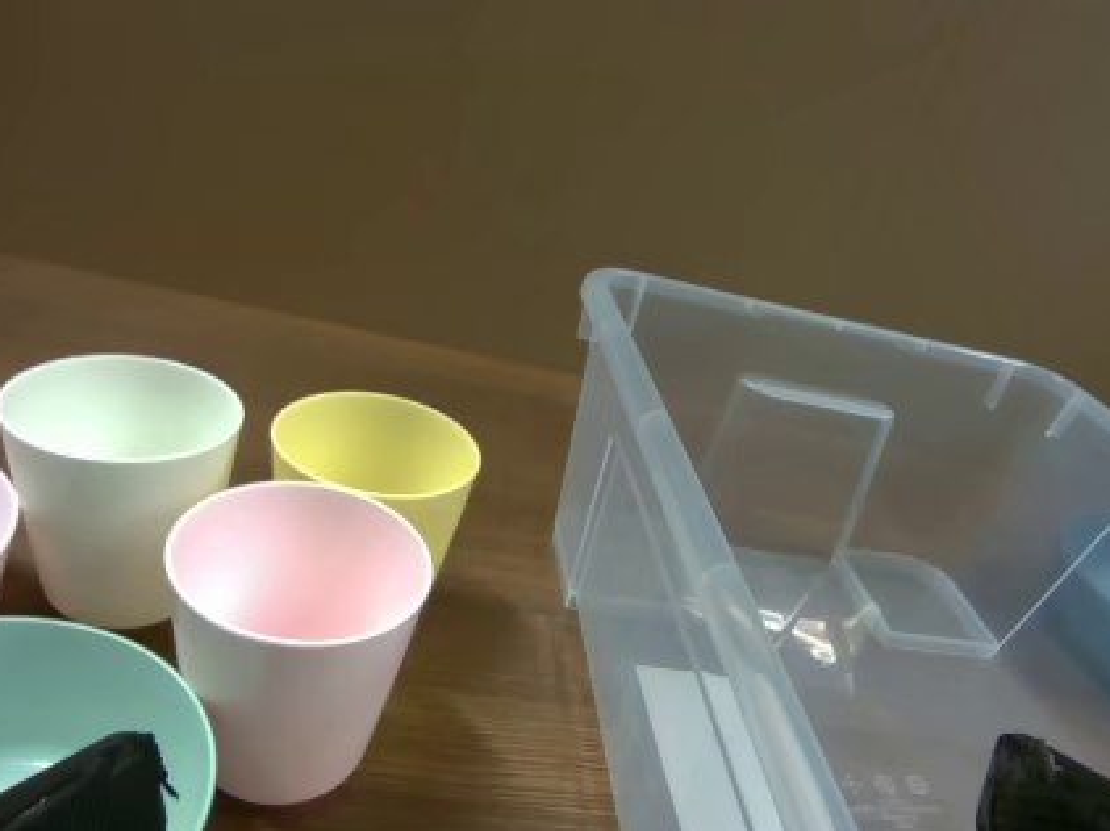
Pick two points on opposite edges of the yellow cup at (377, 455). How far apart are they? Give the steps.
Physical size ≈ 7.8 cm
Endpoints: (287, 406), (465, 504)
Size in pixels = sqrt((465 - 287)^2 + (504 - 406)^2) = 203 px
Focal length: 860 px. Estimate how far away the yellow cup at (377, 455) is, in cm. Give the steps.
Distance from the camera = focal length * physical size / size in pixels = 860 * 7.8 / 203 = 33.0 cm
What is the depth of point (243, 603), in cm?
28.2
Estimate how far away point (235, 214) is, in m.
0.554
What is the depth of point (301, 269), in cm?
57.6
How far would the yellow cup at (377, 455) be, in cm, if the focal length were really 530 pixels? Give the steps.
Distance from the camera = focal length * physical size / size in pixels = 530 * 7.8 / 203 = 20.4 cm
